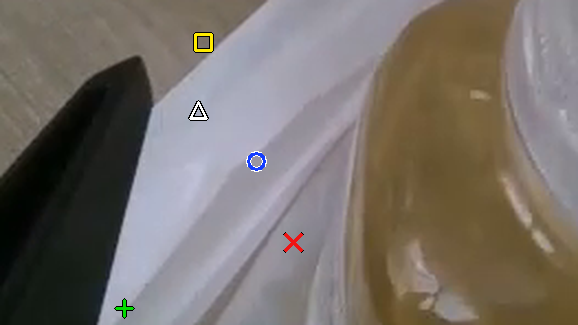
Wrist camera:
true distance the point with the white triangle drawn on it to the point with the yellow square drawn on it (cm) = 3.0
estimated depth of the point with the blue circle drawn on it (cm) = 21.4
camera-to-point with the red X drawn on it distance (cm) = 20.9
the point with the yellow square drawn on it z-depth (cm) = 24.2
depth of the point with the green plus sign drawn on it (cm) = 20.1
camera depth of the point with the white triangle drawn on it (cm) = 22.4
